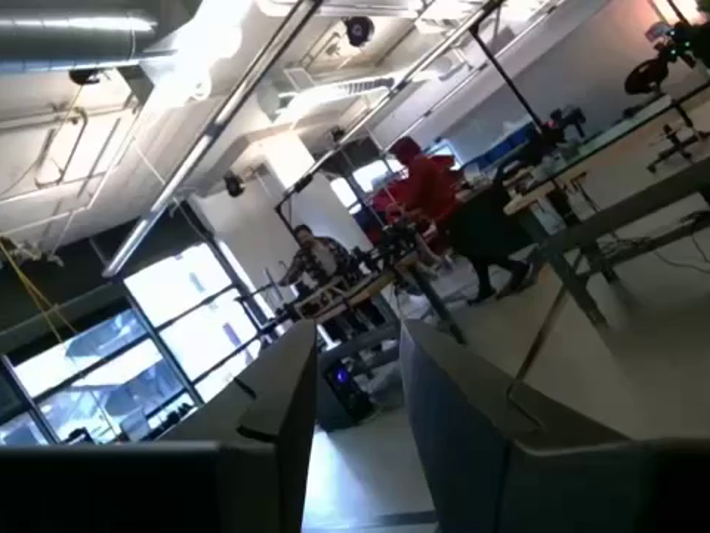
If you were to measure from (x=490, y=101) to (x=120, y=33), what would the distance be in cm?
367.1

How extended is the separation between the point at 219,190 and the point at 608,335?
429.5cm

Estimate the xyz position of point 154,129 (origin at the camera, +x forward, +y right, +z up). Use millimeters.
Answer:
(4182, -1788, 1221)

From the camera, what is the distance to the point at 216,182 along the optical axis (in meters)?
5.519

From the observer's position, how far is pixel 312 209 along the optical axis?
17.852 ft

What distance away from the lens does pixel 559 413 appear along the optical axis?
0.068 meters

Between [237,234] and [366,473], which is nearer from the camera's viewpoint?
[366,473]

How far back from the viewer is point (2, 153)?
3.421m

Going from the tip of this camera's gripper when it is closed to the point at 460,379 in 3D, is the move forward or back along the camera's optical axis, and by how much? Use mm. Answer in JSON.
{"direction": "back", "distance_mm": 31}

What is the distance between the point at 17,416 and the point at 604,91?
20.675 ft

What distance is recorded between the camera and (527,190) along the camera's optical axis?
2.002 meters

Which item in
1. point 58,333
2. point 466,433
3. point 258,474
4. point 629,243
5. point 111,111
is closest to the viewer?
point 258,474

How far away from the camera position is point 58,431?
473.6cm

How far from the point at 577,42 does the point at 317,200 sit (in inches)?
113.81

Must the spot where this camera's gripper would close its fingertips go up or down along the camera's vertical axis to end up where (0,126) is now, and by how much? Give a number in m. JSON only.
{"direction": "up", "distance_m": 1.006}

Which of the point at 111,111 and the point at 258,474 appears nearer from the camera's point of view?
the point at 258,474

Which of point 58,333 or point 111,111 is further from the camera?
point 58,333

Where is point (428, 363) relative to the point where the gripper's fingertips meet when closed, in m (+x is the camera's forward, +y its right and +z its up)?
(-0.022, 0.009, 0.001)

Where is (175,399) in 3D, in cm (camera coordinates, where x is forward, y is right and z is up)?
(523.5, -199.7, -146.8)

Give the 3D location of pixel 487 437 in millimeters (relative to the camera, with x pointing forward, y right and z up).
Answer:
(67, 18, -23)

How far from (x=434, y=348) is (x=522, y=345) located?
3.284m

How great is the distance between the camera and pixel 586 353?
254.5 cm

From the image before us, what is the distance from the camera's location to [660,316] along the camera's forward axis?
7.929 feet

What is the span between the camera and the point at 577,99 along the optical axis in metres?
4.322

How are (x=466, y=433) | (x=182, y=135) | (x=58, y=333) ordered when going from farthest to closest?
(x=58, y=333)
(x=182, y=135)
(x=466, y=433)

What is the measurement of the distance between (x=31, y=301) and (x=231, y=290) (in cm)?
213.4

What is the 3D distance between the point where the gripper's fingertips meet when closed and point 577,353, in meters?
2.780
